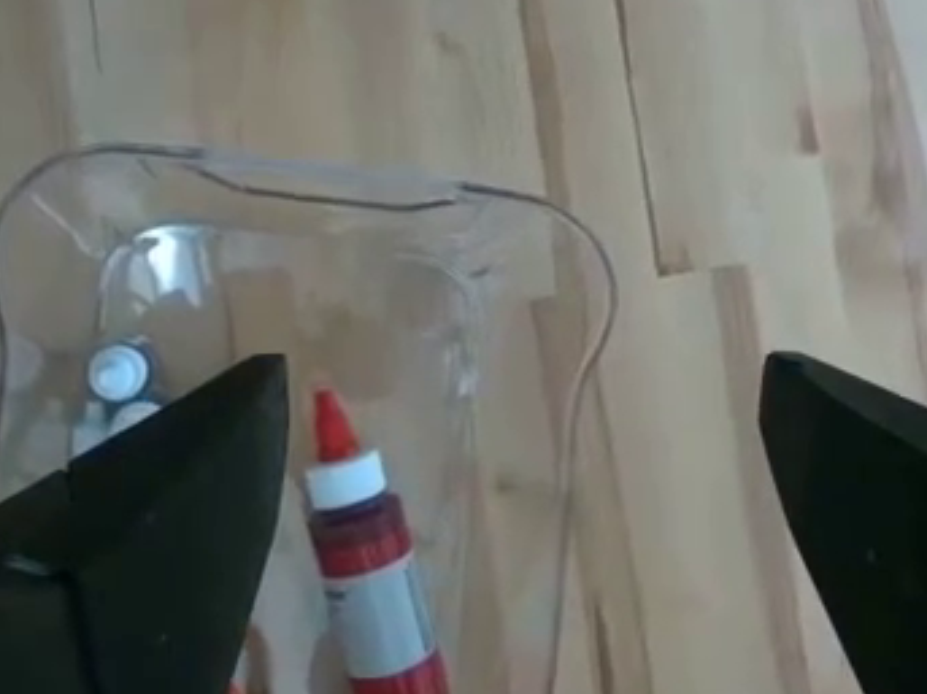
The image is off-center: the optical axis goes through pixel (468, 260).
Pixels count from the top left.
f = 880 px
How far is the red bottle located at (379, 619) from the fingertips along the camera's axes (x right, y up, z backward)? Express x, y, z in mm as the signed offset from the fingertips to it.

[-39, -108, -191]

